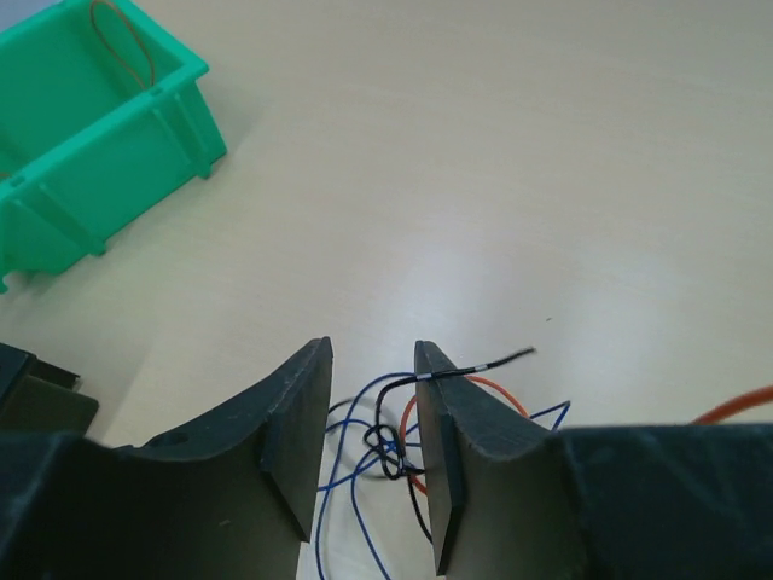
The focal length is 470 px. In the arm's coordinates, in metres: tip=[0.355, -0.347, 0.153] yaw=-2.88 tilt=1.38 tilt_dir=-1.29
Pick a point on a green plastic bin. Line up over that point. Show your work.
Green plastic bin: at (98, 145)
Spot straight below the gripper: (393, 434)
Error right in the image ≈ -0.164 m
Error up in the image ≈ 0.146 m
Image right, in the arm's axes = (cos(yaw), sin(yaw)) = (cos(-2.88), sin(-2.88)) = (-0.966, -0.259)
Image up, in the arm's axes = (-sin(yaw), cos(yaw)) = (0.259, -0.966)
Move = error right × image right + error up × image up = -0.164 × (-0.966, -0.259) + 0.146 × (0.259, -0.966) = (0.196, -0.099) m
New position = tip + move = (0.355, -0.347) + (0.196, -0.099) = (0.551, -0.446) m
Distance to move = √(0.196² + (-0.099)²) = 0.220 m
Lined up already (within 0.02 m)? 0.220 ≥ 0.02, so no
